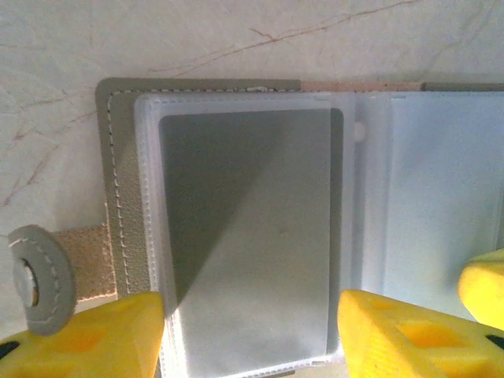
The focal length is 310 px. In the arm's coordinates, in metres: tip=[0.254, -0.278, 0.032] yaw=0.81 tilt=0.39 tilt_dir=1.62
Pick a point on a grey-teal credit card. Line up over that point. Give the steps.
Grey-teal credit card: at (248, 229)
Where the gripper would land: (245, 299)
Error right in the picture: about 0.001 m
Error up in the picture: about 0.023 m
Picture right, in the arm's axes = (cos(yaw), sin(yaw)) = (cos(0.81), sin(0.81)) = (0.689, 0.724)
Picture up, in the arm's axes = (-sin(yaw), cos(yaw)) = (-0.724, 0.689)
Move = error right * picture right + error up * picture up = 0.001 * (0.689, 0.724) + 0.023 * (-0.724, 0.689) = (-0.016, 0.017) m
New position = tip + move = (0.254, -0.278) + (-0.016, 0.017) = (0.238, -0.261) m
Distance to move = sqrt((-0.016)^2 + 0.017^2) = 0.023 m
Already lined up (within 0.02 m)? 0.023 >= 0.02, so no
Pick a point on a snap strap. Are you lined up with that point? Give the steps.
Snap strap: at (35, 275)
Where the gripper would land: (245, 299)
Error right in the picture: about -0.048 m
Error up in the picture: about 0.025 m
Picture right, in the arm's axes = (cos(yaw), sin(yaw)) = (cos(0.81), sin(0.81)) = (0.689, 0.724)
Picture up, in the arm's axes = (-sin(yaw), cos(yaw)) = (-0.724, 0.689)
Move = error right * picture right + error up * picture up = -0.048 * (0.689, 0.724) + 0.025 * (-0.724, 0.689) = (-0.051, -0.018) m
New position = tip + move = (0.254, -0.278) + (-0.051, -0.018) = (0.203, -0.296) m
Distance to move = sqrt((-0.051)^2 + (-0.018)^2) = 0.054 m
Lined up (within 0.02 m)? 0.054 >= 0.02, so no
